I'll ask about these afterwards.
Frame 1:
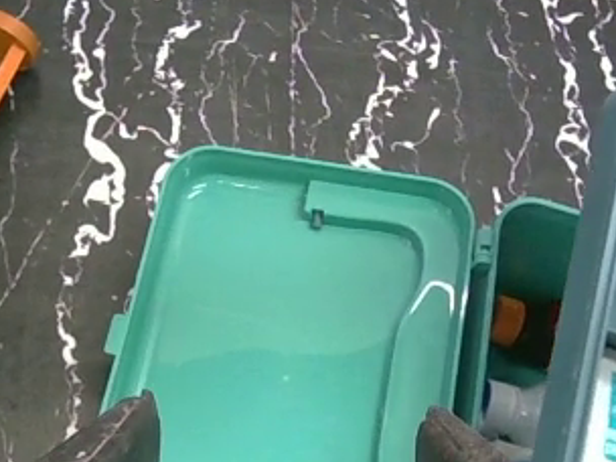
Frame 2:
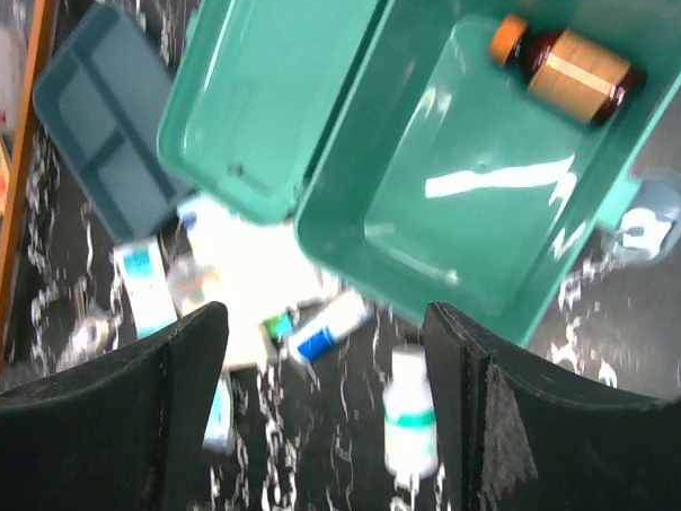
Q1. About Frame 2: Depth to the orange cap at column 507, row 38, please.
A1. Approx. 312 mm

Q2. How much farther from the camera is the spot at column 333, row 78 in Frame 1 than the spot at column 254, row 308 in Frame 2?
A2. 145 mm

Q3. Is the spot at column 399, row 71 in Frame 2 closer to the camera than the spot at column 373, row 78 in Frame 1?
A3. Yes

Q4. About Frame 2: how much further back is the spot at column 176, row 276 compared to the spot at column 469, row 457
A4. Approx. 343 mm

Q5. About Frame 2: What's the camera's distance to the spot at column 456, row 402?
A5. Approx. 108 mm

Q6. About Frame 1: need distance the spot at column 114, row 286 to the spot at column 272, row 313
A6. Approx. 116 mm

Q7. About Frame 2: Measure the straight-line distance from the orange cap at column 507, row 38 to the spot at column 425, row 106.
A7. Approx. 81 mm

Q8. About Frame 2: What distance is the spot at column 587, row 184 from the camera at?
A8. Approx. 317 mm

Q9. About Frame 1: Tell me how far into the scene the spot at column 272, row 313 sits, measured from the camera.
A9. Approx. 397 mm

